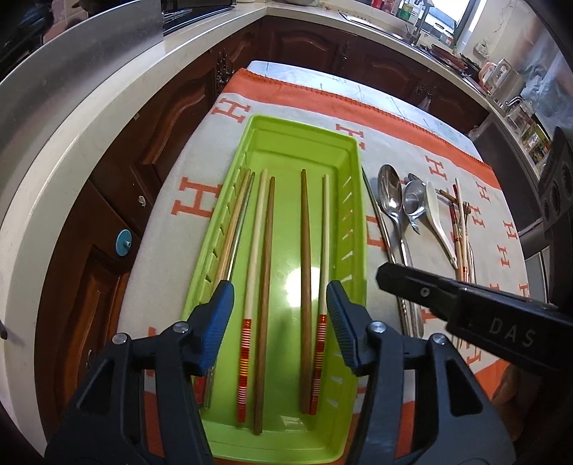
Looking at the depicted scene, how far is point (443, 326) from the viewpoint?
18.1cm

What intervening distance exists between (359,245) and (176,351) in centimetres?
14.5

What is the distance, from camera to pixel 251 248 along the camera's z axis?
19.2 cm

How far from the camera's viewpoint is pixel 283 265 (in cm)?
19.0

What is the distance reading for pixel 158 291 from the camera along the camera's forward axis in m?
0.158

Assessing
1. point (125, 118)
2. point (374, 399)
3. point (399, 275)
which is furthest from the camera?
point (125, 118)

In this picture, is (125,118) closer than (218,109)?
Yes

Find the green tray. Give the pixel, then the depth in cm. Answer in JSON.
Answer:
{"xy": [352, 200], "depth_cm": 19.6}

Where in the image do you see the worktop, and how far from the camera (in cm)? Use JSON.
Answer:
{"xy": [322, 77], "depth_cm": 39.5}

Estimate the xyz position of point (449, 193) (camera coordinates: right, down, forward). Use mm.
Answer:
(279, -52, 284)

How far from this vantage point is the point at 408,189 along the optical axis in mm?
254

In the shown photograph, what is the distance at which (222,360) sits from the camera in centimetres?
14.4

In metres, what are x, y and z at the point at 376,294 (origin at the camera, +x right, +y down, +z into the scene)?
(0.092, 0.067, 0.191)

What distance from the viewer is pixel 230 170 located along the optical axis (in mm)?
171

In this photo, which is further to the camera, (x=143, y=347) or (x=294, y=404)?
(x=294, y=404)

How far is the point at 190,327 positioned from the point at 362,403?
173 mm

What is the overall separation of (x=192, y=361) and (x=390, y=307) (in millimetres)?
189

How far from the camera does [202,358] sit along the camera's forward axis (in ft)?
0.216

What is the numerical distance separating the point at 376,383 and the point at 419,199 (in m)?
0.263
